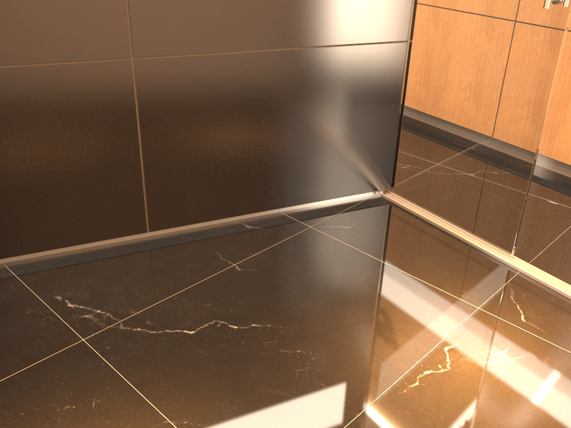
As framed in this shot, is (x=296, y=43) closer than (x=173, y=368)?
No

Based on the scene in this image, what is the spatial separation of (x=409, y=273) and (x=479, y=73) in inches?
40.2

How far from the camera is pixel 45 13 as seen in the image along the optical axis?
7.58 ft

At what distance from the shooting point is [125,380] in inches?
82.7

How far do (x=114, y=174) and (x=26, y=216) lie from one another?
0.43 m

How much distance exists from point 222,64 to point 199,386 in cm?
146

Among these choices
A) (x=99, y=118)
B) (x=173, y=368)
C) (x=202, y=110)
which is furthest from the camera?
(x=202, y=110)

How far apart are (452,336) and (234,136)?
141 centimetres

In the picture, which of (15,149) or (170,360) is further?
(15,149)

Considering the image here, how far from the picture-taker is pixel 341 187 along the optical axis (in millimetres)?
3324

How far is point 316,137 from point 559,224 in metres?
1.47

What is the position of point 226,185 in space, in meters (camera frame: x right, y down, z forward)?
(-0.31, -0.15, 3.00)

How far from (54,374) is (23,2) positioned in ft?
4.70

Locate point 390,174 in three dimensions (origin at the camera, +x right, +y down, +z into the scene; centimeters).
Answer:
(63, -24, 344)

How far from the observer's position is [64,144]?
257 cm

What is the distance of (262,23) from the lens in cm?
270

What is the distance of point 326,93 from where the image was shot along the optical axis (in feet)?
9.86

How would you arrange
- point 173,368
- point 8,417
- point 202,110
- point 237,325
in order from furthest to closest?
1. point 202,110
2. point 237,325
3. point 173,368
4. point 8,417

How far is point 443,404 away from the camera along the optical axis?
2029mm

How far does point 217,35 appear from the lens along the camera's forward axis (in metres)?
2.63

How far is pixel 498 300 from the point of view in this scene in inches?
102

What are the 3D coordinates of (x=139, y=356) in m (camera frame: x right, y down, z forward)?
(-0.56, 0.54, 2.21)

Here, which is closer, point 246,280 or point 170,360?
point 170,360
